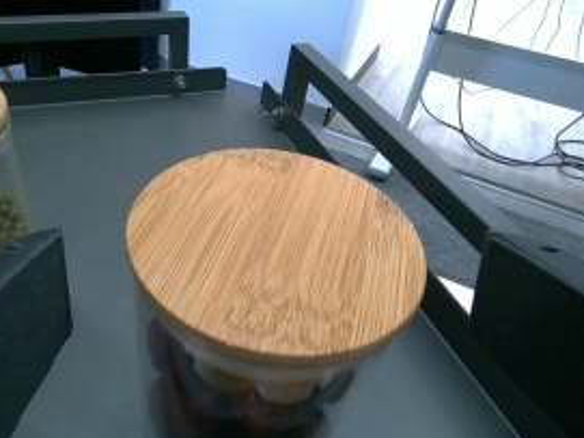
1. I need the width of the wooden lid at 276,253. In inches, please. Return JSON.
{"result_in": 2.5}
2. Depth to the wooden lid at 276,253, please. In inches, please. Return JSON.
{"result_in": 3.9}
